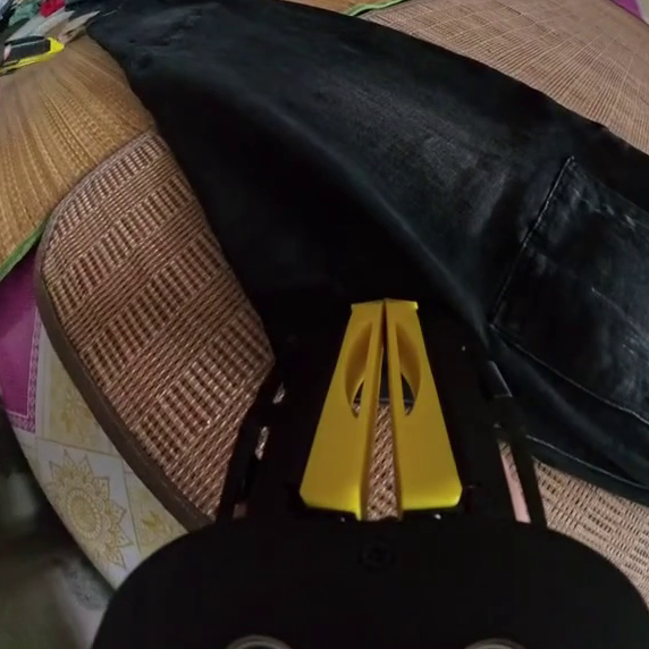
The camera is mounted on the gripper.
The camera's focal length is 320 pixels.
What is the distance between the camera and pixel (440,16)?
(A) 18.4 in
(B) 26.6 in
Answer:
(A) 18.4 in
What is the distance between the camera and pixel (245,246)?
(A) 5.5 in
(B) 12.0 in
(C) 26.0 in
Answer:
(B) 12.0 in
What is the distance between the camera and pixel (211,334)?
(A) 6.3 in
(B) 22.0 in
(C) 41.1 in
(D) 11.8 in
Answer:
(D) 11.8 in
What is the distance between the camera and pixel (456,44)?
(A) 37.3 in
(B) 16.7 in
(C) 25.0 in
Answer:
(B) 16.7 in
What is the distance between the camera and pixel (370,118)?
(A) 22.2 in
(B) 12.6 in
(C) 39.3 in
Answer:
(B) 12.6 in
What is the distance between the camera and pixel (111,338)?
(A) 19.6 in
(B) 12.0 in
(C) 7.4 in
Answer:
(B) 12.0 in
